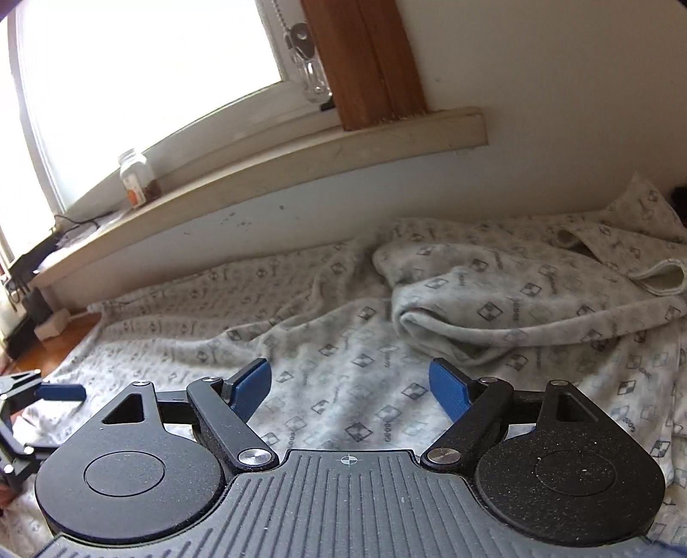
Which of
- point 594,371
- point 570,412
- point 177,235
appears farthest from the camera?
point 177,235

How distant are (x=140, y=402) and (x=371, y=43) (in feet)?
0.878

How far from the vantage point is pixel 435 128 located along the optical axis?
0.695 ft

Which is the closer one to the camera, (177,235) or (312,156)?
(312,156)

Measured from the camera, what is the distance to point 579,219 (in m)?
0.219

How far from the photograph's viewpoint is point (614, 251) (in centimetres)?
17.9

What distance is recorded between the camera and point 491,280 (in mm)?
175

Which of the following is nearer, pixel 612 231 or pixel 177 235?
pixel 612 231

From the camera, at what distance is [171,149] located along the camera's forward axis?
376 mm

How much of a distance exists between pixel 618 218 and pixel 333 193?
0.833ft

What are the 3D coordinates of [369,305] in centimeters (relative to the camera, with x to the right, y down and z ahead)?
(1.1, 1.3, 21.1)

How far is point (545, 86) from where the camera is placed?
0.645 feet

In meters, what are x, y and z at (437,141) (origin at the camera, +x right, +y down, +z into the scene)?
(0.063, -0.108, 0.217)

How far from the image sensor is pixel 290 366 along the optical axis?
0.191 m

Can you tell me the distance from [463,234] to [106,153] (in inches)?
23.32

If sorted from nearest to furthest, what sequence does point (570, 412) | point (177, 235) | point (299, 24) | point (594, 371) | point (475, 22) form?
point (570, 412), point (594, 371), point (475, 22), point (299, 24), point (177, 235)

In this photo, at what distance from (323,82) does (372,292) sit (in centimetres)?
21.3

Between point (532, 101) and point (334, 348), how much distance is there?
25.5 centimetres

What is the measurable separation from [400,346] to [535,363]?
3.07 inches

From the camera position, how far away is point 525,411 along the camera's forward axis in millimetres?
83

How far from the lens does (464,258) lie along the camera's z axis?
19.3 centimetres

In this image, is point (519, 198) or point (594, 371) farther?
point (519, 198)

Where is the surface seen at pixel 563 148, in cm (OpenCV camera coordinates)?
(19.0, -12.4, 22.5)
